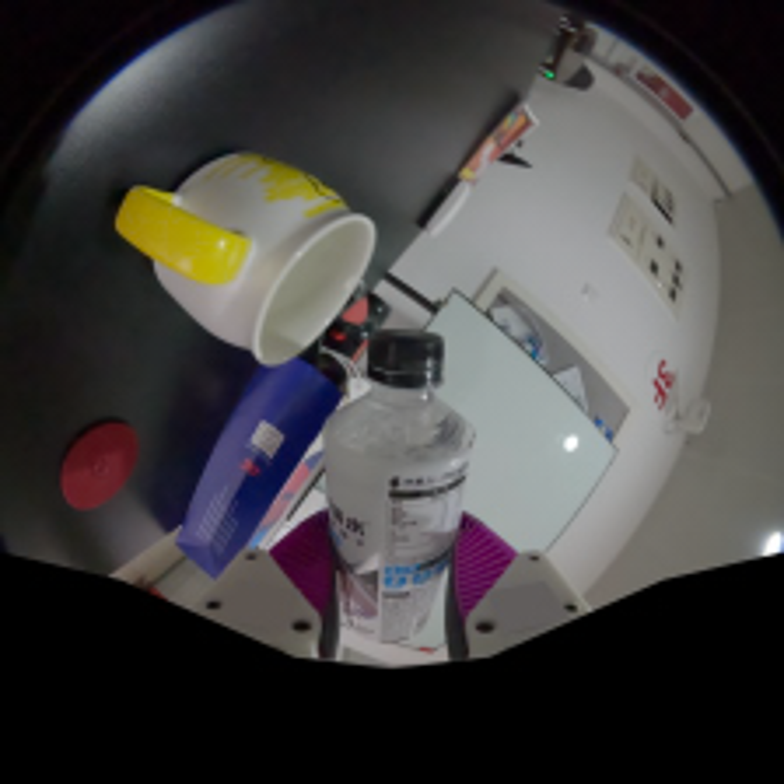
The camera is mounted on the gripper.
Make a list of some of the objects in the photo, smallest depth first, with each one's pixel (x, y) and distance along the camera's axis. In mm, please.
white and yellow mug: [257, 250]; 85 mm
blue box: [281, 411]; 339 mm

